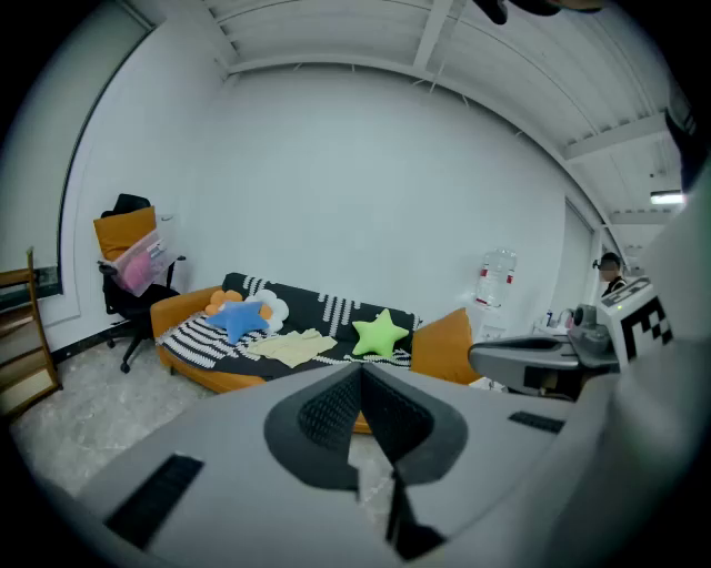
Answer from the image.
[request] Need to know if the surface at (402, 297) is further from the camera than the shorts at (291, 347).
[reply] yes
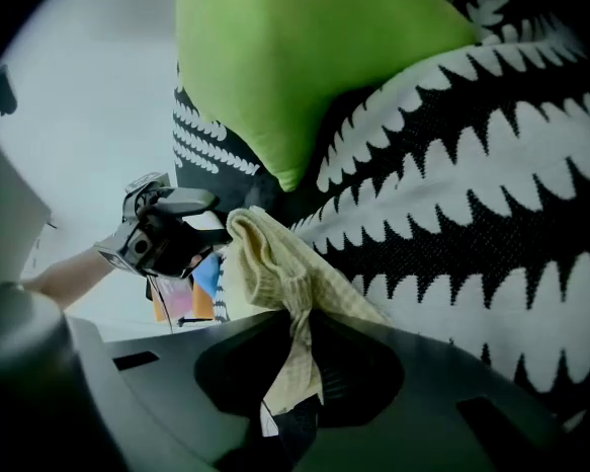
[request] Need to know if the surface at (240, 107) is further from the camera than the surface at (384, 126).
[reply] yes
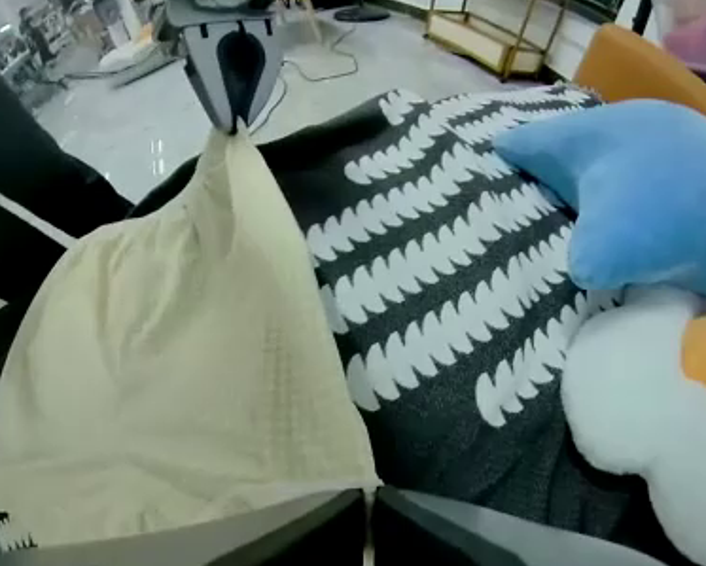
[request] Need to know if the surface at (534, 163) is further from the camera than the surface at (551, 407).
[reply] yes
